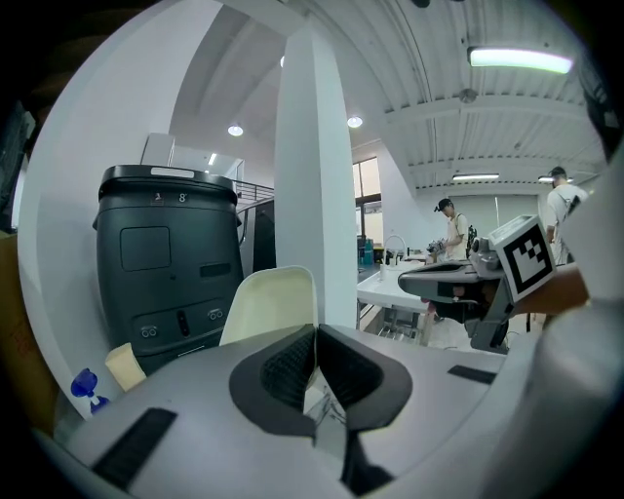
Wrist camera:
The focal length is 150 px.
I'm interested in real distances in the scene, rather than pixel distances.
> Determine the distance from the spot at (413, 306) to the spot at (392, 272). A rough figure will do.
742 millimeters
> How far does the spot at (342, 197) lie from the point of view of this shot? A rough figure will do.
457 millimeters
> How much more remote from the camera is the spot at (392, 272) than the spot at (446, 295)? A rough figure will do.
1177 millimeters
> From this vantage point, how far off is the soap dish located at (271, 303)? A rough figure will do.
139 millimeters
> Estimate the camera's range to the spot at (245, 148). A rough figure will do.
4639 millimeters
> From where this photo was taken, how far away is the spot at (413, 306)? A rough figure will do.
622 millimeters
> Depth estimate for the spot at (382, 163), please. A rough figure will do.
4689 millimeters
